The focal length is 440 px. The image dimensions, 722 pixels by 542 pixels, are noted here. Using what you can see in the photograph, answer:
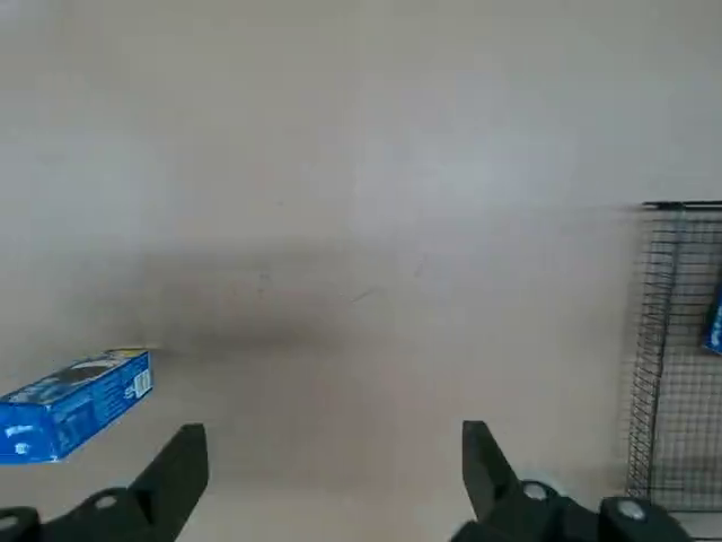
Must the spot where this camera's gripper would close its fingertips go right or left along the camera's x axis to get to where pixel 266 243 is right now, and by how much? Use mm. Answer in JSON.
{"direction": "left", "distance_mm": 107}

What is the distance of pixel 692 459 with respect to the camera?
1.831ft

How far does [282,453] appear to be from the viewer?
566 millimetres

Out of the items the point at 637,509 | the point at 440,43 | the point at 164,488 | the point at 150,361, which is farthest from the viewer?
the point at 150,361

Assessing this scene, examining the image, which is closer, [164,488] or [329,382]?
[164,488]

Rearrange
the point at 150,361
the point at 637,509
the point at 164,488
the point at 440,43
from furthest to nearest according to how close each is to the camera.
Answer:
1. the point at 150,361
2. the point at 440,43
3. the point at 164,488
4. the point at 637,509

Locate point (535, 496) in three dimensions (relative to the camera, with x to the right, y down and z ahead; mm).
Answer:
(38, 48, 94)

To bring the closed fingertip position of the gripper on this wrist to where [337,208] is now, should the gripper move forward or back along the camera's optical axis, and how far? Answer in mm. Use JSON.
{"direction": "forward", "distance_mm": 365}

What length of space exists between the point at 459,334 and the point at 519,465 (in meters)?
0.195

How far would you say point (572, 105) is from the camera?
1.643 ft

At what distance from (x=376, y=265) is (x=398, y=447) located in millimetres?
239

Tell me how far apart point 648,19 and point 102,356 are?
29.33 inches

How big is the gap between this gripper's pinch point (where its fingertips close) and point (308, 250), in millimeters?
385

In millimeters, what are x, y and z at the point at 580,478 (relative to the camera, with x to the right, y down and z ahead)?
(285, 269, 567)

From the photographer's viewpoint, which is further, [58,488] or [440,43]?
[58,488]

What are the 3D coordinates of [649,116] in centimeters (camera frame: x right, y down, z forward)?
(33.2, -18.1, 50.2)

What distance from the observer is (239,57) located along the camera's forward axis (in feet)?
1.631

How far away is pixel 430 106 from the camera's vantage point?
19.78 inches

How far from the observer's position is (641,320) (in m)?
0.536

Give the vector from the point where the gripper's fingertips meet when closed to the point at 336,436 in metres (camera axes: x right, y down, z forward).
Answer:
(-0.025, 0.156, 0.406)

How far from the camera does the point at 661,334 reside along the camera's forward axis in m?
0.537

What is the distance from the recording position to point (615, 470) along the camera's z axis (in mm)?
565

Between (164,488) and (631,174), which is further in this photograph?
(631,174)

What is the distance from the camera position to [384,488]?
0.572 m

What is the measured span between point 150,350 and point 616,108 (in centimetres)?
63.2

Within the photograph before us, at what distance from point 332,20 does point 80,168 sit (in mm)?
343

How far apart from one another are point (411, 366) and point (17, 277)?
0.501m
